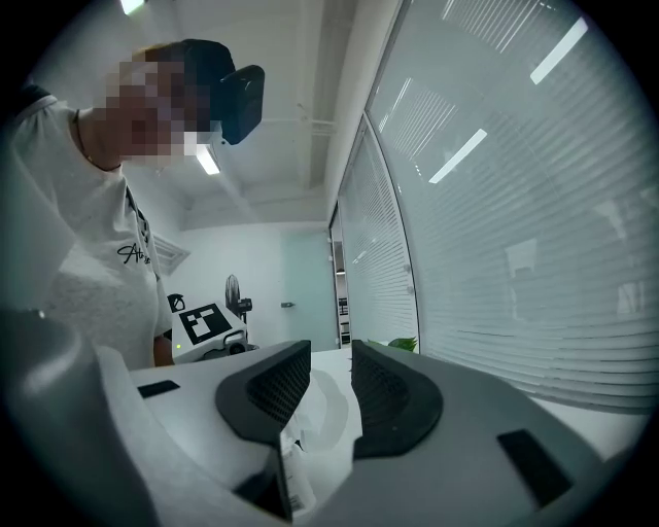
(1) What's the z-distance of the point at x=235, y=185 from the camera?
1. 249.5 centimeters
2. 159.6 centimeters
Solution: 1.
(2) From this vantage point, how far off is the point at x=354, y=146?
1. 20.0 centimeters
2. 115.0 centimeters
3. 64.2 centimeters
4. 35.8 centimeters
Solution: 2.
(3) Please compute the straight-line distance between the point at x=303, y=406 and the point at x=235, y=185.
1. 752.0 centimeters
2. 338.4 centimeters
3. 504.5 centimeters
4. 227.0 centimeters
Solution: 2.
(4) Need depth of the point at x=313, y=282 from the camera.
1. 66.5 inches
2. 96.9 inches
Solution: 2.
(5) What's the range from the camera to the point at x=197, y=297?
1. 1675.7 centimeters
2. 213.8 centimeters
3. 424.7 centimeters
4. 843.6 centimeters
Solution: 2.
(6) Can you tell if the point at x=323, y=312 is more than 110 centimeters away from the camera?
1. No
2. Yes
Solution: 2.
